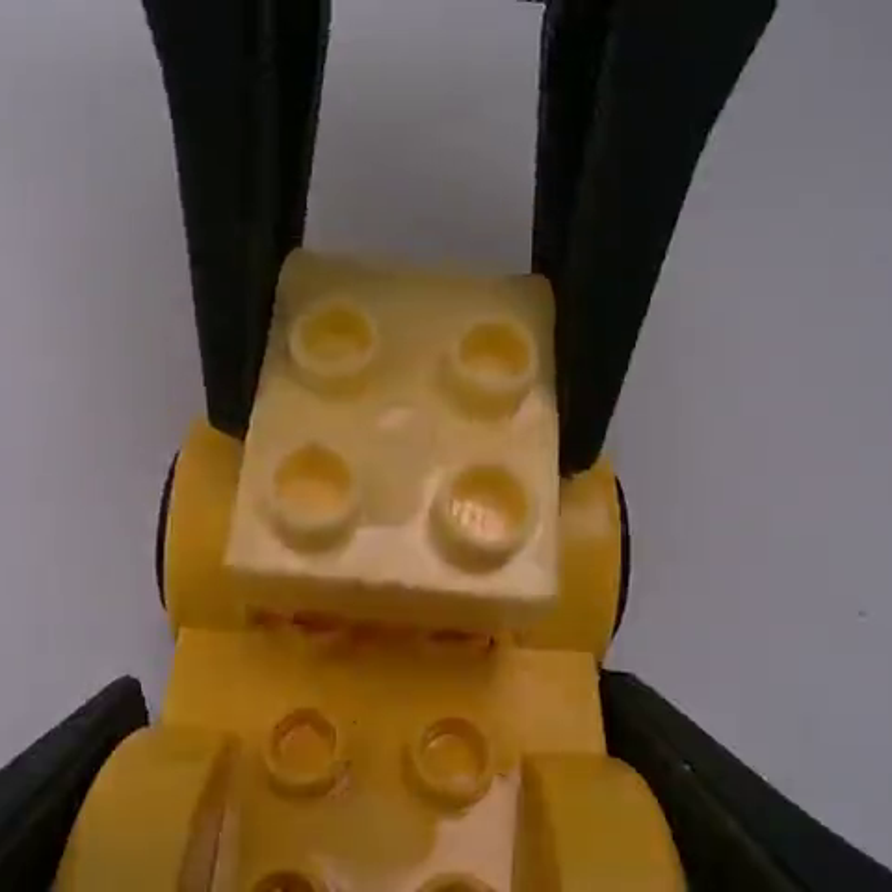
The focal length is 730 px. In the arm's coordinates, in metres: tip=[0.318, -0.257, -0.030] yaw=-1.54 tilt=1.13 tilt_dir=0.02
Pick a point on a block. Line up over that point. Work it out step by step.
Block: at (396, 500)
Spot straight below the gripper: (372, 716)
Gap right in the picture ≈ 0.002 m
Gap up in the picture ≈ 0.009 m
Picture right, in the arm's axes = (cos(yaw), sin(yaw)) = (cos(-1.54), sin(-1.54)) = (0.031, -1.000)
Picture up, in the arm's axes = (-sin(yaw), cos(yaw)) = (1.000, 0.031)
Move = gap right × picture right + gap up × picture up = 0.002 × (0.031, -1.000) + 0.009 × (1.000, 0.031) = (0.009, -0.002) m
Target = tip + move = (0.318, -0.257) + (0.009, -0.002) = (0.327, -0.259) m
Length of the move = √(0.009² + (-0.002)²) = 0.009 m
Lined up already (within 0.02 m)? 0.009 < 0.02, so yes
